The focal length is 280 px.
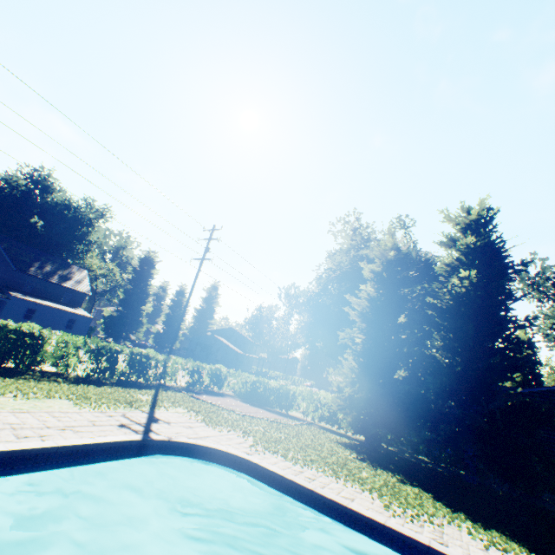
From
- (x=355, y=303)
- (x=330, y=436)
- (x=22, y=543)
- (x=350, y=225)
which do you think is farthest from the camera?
(x=350, y=225)

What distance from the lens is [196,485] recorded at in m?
7.76

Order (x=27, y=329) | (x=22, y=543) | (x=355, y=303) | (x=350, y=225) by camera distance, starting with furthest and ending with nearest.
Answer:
(x=350, y=225)
(x=355, y=303)
(x=27, y=329)
(x=22, y=543)

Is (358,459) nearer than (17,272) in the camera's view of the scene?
Yes

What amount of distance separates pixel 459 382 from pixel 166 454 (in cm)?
1234

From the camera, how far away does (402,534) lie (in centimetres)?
572

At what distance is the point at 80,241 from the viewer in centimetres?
5428

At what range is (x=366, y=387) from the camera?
1421 cm

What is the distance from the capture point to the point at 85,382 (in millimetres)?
12164

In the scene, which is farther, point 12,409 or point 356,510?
point 12,409

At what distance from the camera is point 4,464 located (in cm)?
501

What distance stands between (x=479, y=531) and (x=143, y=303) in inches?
1736

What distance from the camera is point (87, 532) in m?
6.25

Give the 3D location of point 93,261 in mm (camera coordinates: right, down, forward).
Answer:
(-36129, -3145, 54406)

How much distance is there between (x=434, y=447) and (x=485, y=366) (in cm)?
560

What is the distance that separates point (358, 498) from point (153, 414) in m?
7.17

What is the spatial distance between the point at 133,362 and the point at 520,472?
17754 mm

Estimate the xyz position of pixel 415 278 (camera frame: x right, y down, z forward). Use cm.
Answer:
(1716, 16, 3444)

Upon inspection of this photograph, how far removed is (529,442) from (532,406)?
1582 mm

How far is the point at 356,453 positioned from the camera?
11.9 meters

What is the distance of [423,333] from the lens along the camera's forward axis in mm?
34375

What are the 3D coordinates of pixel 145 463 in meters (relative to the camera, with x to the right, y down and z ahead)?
(-3.49, 4.91, 7.32)

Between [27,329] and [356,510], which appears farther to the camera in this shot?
[27,329]
